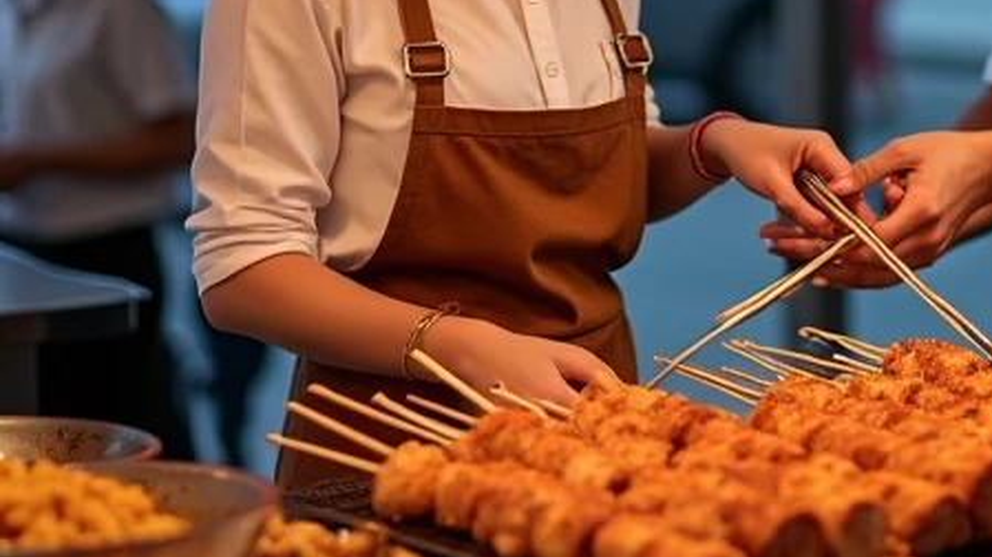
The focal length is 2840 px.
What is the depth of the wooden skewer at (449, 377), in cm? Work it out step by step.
Opposite edges: (412, 352), (493, 413)
Physical size ≈ 10.5 cm
Apparent size = √((493 - 412)² + (413 - 352)²) = 101 px
Depth = focal length × physical size / apparent size = 2840 × 10.5 / 101 = 295.2 cm
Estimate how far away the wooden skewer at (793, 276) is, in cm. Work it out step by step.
Opposite edges: (719, 326), (853, 242)
Physical size ≈ 18.2 cm
Apparent size = √((853 - 719)² + (326 - 242)²) = 158 px
Depth = focal length × physical size / apparent size = 2840 × 18.2 / 158 = 327.1 cm
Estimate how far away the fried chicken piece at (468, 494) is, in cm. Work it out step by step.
Opposite edges: (471, 463), (471, 535)
Physical size ≈ 6.8 cm
Apparent size = 535 - 463 = 72 px
Depth = focal length × physical size / apparent size = 2840 × 6.8 / 72 = 268.2 cm
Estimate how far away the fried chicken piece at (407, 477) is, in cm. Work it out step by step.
Opposite edges: (372, 481), (441, 480)
Physical size ≈ 6.7 cm
Apparent size = √((441 - 372)² + (481 - 480)²) = 69 px
Depth = focal length × physical size / apparent size = 2840 × 6.7 / 69 = 275.8 cm
